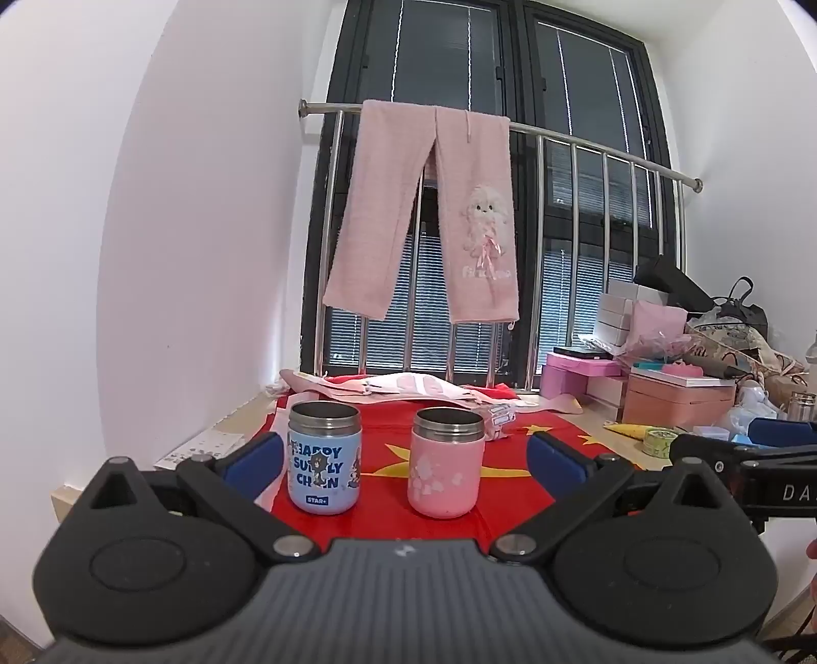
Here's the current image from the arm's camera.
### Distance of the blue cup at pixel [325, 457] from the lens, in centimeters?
about 37.3 centimeters

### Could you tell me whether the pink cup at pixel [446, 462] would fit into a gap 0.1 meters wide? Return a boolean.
true

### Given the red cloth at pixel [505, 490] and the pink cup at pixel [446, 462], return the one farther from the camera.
the red cloth

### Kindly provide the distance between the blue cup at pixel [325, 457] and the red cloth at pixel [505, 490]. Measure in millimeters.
about 249 millimeters

